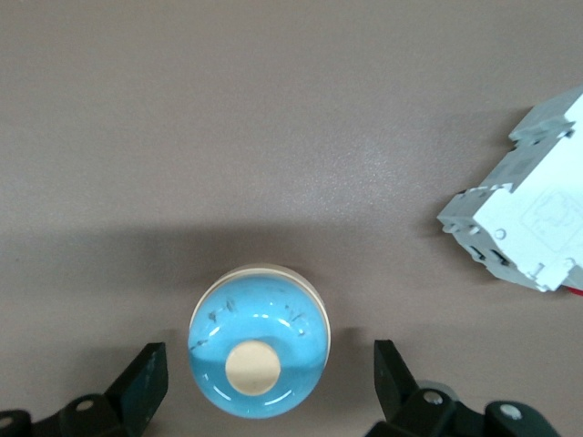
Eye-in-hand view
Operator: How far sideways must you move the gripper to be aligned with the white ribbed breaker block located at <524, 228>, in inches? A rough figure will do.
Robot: Right: 4 inches
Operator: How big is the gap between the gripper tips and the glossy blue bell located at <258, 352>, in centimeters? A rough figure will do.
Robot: 4 centimeters
